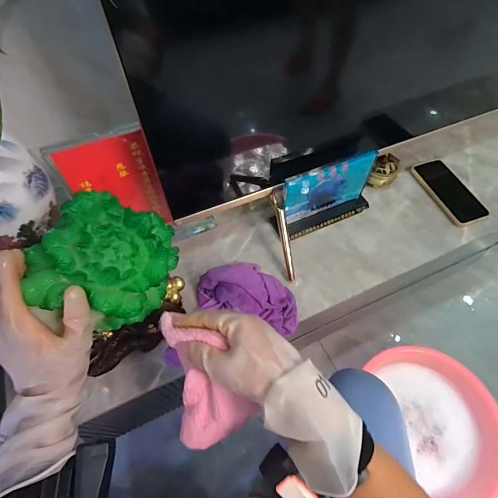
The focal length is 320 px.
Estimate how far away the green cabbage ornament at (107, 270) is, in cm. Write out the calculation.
Endpoints: (57, 222), (161, 339)
Physical span ≈ 20.6 cm
Span in the image = √((161 - 57)² + (339 - 222)²) = 157 px
Depth = focal length × physical span / span in the image = 320 × 20.6 / 157 = 42.0 cm
